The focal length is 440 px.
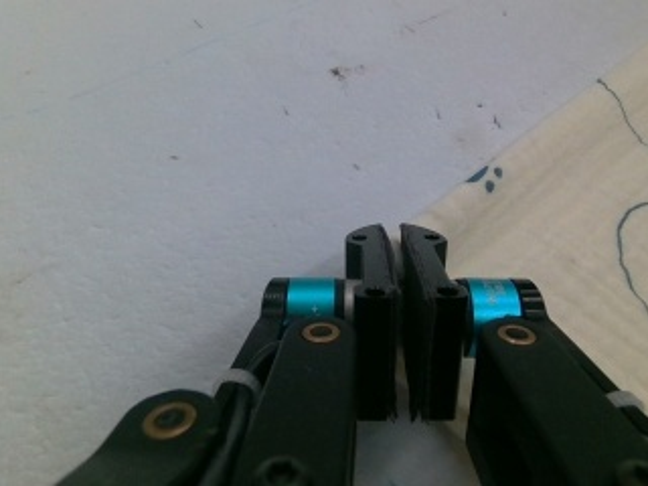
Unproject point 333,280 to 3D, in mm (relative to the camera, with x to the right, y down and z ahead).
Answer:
(2, 7, 84)

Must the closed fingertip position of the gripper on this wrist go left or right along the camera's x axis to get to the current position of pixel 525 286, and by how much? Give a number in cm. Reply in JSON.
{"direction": "right", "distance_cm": 2.1}

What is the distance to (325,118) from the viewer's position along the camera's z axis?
0.15 metres

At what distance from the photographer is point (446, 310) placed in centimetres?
7.4

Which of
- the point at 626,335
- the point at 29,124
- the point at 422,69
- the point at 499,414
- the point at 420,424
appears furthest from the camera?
the point at 422,69

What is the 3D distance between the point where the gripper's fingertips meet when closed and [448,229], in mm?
24

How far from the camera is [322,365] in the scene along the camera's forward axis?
63 millimetres

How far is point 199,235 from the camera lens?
12.2 cm

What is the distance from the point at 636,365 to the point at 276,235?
0.333ft

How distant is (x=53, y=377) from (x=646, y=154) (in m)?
0.19

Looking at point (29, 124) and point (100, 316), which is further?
point (29, 124)

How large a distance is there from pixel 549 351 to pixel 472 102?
11.5 cm

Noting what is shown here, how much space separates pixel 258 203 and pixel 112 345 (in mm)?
52

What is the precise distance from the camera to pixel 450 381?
7.7 cm

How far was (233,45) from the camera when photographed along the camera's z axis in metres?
0.16

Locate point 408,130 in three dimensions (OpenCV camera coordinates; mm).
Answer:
(29, -38, 147)

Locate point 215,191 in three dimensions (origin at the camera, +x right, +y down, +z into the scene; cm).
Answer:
(-3.1, -1.5, 13.0)

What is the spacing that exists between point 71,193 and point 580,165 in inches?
6.25

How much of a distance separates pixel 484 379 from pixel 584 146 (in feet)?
0.38

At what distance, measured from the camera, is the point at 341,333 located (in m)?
0.07

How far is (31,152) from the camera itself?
0.440 feet

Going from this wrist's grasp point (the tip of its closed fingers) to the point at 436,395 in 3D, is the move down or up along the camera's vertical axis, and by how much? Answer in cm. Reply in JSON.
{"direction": "down", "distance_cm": 2.0}

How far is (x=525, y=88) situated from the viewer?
6.38 inches

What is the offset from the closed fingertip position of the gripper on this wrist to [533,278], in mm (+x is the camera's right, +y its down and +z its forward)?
(43, 2, 7)

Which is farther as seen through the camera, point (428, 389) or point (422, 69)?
point (422, 69)

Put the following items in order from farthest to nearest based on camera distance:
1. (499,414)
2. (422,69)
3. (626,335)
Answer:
(422,69) > (626,335) > (499,414)
